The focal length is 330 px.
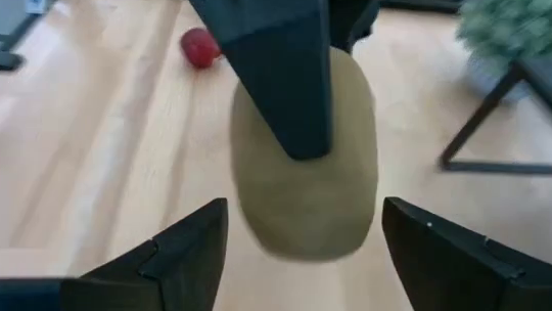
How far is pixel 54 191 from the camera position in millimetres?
292

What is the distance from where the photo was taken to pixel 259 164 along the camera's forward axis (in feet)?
0.322

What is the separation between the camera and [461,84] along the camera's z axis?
0.477m

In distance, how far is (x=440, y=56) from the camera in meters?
0.521

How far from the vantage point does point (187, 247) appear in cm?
7.0

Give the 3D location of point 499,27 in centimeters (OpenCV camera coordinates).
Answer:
(26.1, -15.0, 38.6)

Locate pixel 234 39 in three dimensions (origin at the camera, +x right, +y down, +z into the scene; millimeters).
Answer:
(-11, -30, 85)

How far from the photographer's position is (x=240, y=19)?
84mm

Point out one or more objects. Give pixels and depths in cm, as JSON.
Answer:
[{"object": "fruit", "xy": [301, 163], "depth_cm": 9.4}]

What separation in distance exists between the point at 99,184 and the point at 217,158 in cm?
11.1

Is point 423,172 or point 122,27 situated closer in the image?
point 423,172

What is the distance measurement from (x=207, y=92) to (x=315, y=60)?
1.105 ft

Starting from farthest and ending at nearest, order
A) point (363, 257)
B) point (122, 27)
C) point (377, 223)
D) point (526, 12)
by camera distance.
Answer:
point (122, 27), point (526, 12), point (377, 223), point (363, 257)

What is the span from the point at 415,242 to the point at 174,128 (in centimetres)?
31.3

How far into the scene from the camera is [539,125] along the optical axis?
17.22 inches

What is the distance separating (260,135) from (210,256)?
0.120 ft

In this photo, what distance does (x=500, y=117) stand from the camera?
0.439m
